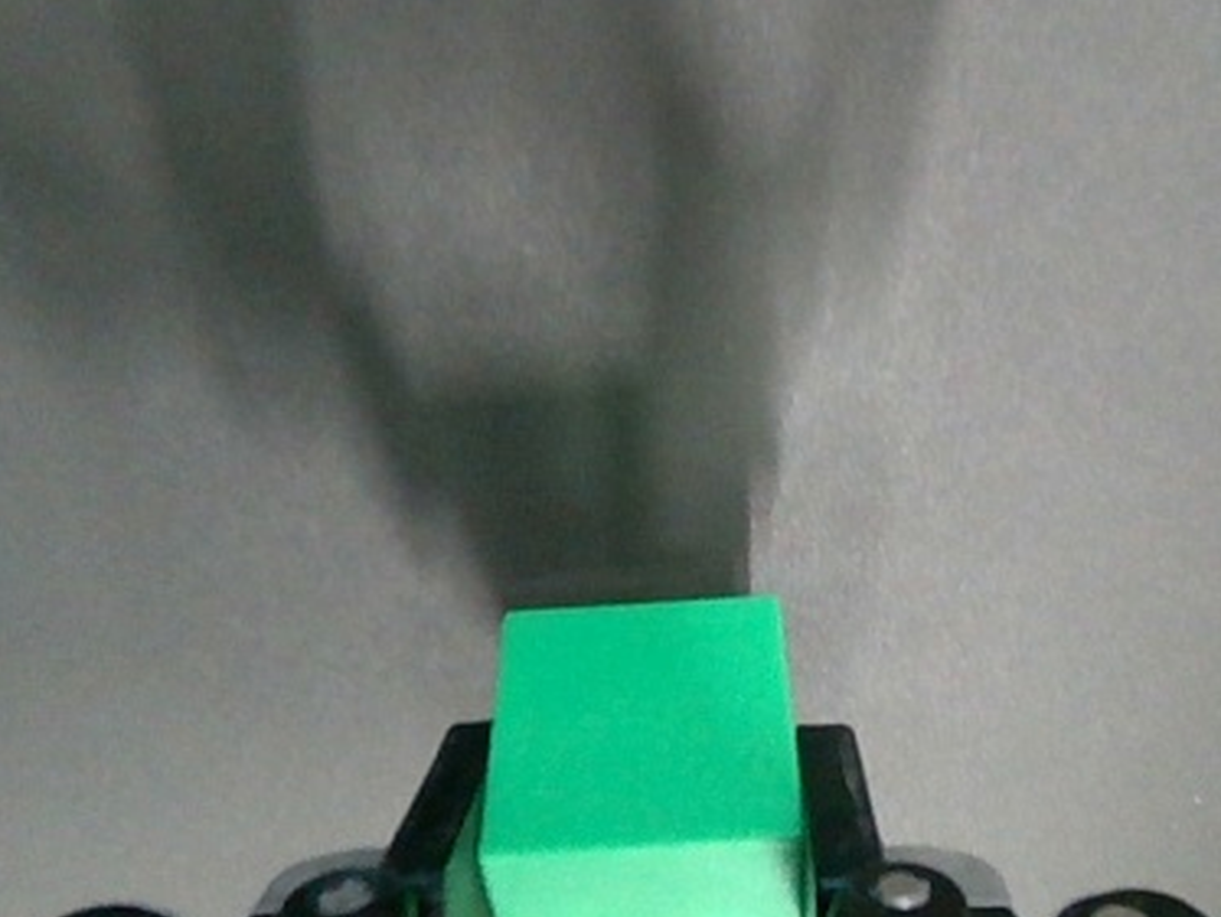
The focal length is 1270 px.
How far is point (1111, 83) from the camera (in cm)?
14.5
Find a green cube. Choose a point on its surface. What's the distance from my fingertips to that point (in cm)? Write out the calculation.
Where the fingertips would meet: at (655, 851), depth ≈ 16.4 cm
Green cube: at (641, 850), depth ≈ 12.8 cm
Ahead = object depth − fingertip depth = 12.8 − 16.4 = -3.6 cm
Right of the fingertips ≈ 0.1 cm
Down from the fingertips ≈ -1.4 cm
Distance = √(ahead² + right² + down²) = √((-3.6)² + 0.1² + (-1.4)²) = 3.9 cm
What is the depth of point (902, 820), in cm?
21.7
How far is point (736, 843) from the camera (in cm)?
12.9
